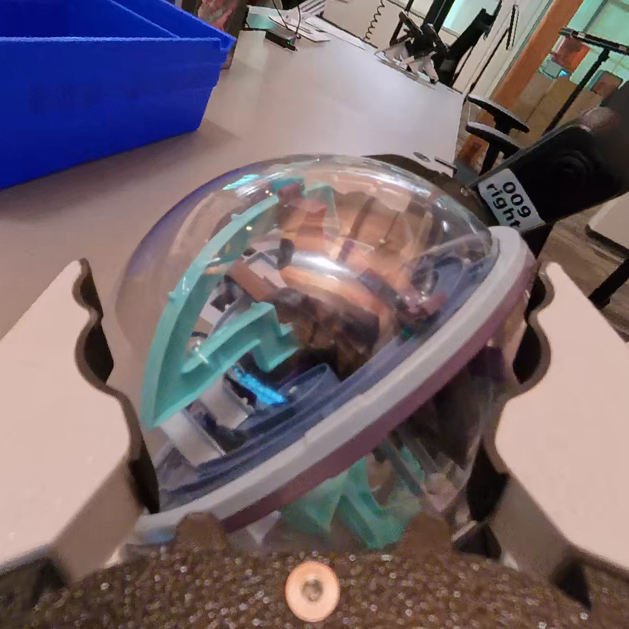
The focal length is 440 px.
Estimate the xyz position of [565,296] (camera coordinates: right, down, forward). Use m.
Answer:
(0.062, -0.005, 0.108)

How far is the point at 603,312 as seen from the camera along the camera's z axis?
272.6cm

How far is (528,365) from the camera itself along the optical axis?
0.098 m

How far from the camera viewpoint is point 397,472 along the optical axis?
0.120 meters

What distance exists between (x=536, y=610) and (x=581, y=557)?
0.044ft

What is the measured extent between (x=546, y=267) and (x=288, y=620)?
0.106 meters

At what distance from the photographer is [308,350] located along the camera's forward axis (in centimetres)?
11.8

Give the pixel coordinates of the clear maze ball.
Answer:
[319, 335]

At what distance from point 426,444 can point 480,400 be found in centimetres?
2.1

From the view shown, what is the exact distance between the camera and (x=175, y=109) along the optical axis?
418 millimetres

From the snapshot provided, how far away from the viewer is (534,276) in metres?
0.119

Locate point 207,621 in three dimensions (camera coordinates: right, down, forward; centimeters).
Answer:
(-1.2, 3.3, 4.9)

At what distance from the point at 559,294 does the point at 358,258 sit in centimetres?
5.3

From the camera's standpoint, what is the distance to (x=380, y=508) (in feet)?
0.395

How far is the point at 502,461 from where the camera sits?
7.0 cm
